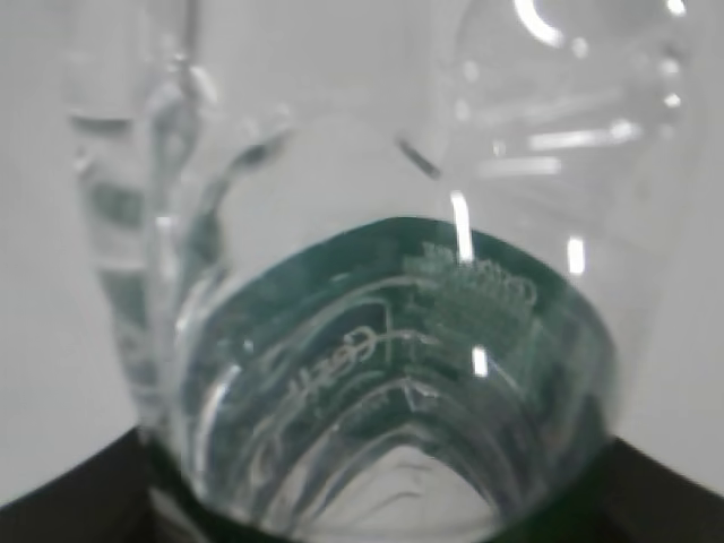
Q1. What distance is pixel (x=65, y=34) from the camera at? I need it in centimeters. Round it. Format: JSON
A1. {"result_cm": 29}

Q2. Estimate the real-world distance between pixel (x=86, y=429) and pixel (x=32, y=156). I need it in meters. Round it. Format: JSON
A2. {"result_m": 0.18}

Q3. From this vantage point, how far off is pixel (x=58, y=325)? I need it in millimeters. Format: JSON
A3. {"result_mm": 320}

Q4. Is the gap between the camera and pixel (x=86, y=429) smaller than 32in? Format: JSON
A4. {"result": true}

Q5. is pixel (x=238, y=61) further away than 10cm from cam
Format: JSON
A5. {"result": true}

